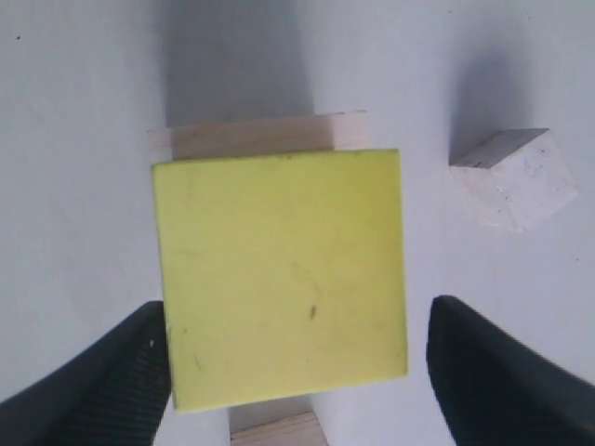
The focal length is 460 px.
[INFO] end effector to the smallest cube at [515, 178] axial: 12.0 centimeters
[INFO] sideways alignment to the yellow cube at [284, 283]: left 0.5 centimeters
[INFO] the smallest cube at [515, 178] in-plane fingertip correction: right 11.0 centimeters; up 0.5 centimeters
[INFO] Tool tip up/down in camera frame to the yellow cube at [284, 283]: up
